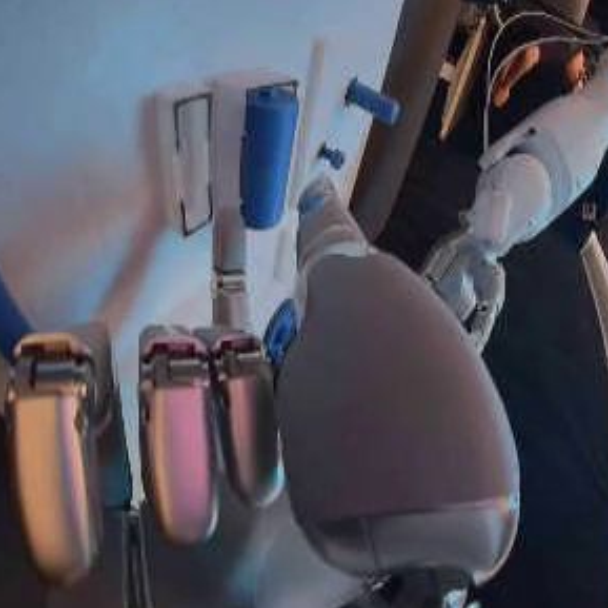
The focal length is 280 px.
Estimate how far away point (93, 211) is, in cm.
9.8
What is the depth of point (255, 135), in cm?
12.4
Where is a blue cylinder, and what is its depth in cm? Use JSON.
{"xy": [270, 114], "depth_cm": 11.8}
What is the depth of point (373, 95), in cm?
19.6
